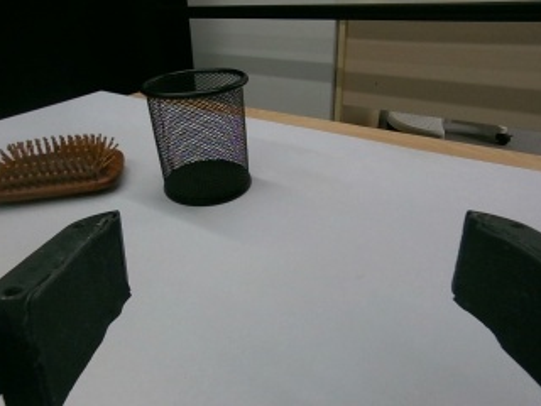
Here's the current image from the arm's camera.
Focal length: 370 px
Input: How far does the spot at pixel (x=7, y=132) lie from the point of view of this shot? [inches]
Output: 19.5
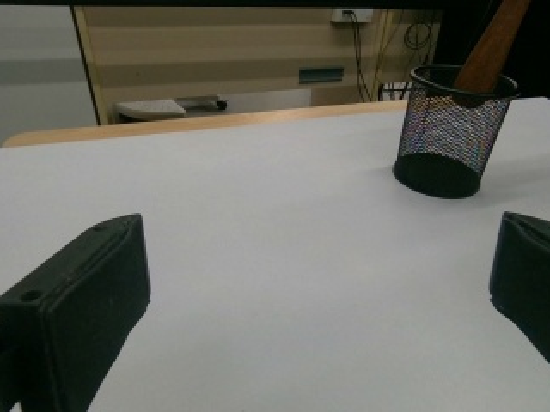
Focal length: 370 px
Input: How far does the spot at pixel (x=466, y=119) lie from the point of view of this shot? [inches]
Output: 11.7
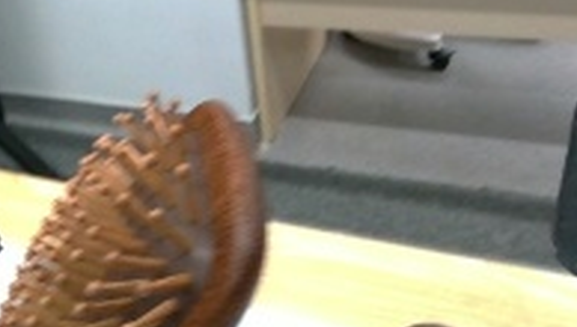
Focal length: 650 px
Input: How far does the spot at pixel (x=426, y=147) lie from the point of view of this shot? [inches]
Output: 63.8
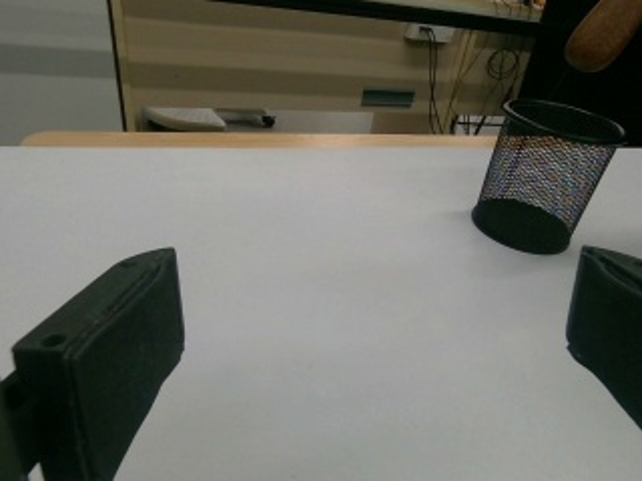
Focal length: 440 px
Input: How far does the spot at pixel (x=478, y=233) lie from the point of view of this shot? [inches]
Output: 14.0
